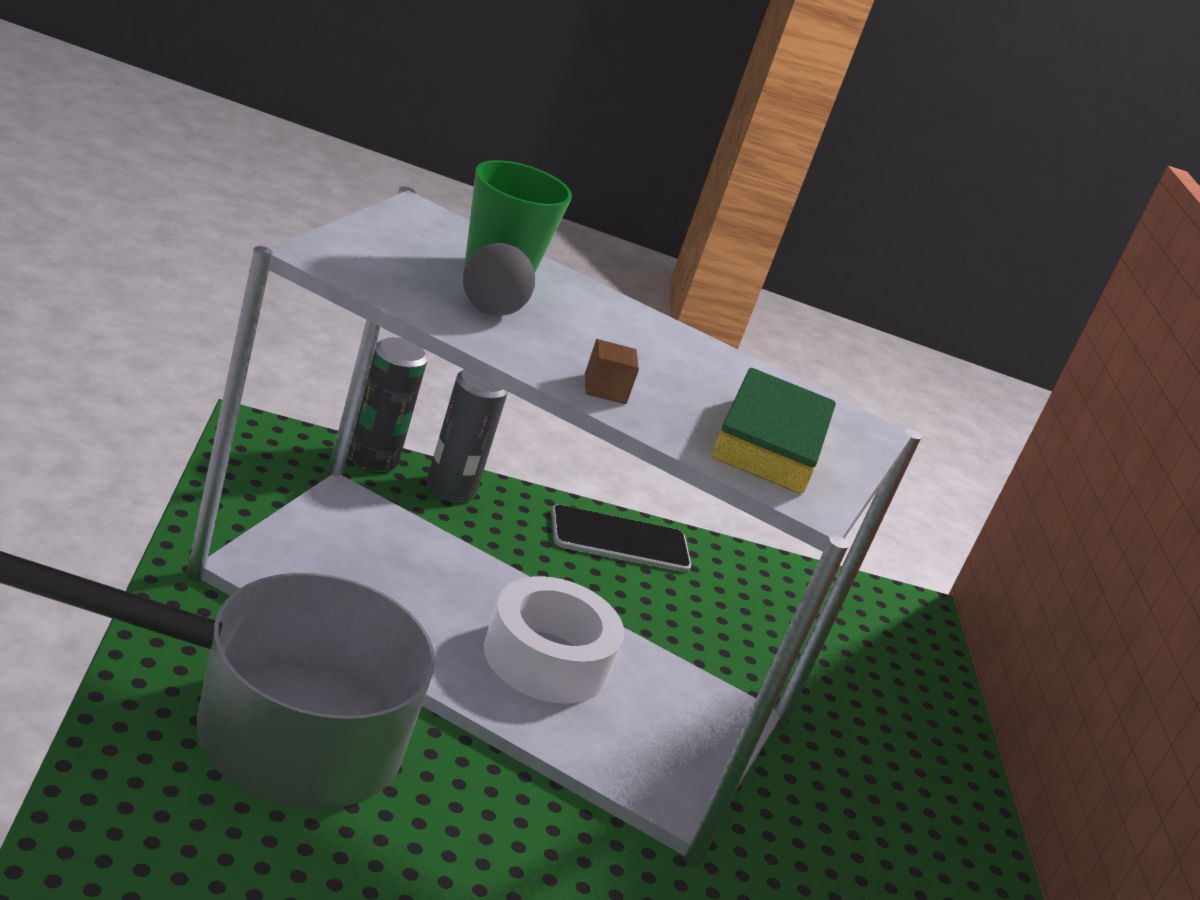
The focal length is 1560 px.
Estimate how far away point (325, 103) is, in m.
4.311
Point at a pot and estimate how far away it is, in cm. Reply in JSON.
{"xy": [294, 664], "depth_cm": 130.3}
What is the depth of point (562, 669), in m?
1.328
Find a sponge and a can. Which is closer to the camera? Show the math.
Sponge: at (774, 430), depth ≈ 114.5 cm
Can: at (387, 404), depth ≈ 154.5 cm
Depths: 114.5 < 154.5
Answer: sponge
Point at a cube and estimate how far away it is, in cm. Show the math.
Position in the image: (611, 371)
Edges: (604, 398), (618, 344)
Size in the image = √((618 − 604)² + (398 − 344)²) = 56 px
Physical size ≈ 4.1 cm
Distance from the camera = focal length × physical size / size in the image = 1560 × 4.1 / 56 = 114.2 cm
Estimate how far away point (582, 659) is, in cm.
132.9
